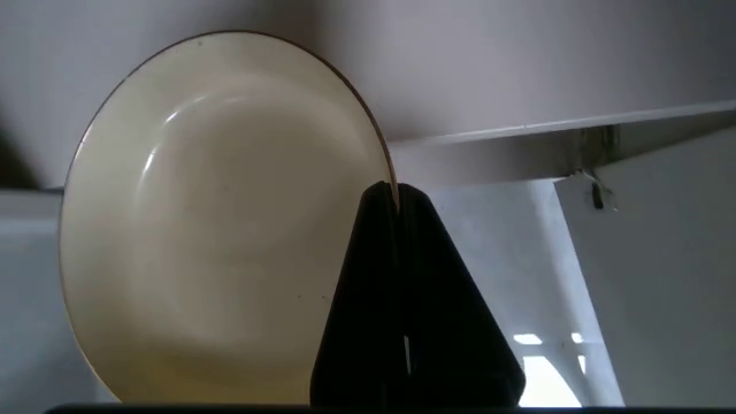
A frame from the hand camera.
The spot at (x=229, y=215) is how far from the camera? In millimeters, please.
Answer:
160mm
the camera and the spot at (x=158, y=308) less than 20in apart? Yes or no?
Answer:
yes
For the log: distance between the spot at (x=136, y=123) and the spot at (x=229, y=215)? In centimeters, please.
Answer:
5.4cm
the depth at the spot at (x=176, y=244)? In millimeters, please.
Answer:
163mm
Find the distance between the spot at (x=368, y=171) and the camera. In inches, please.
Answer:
5.6in
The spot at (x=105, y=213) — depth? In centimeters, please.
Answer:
15.8cm
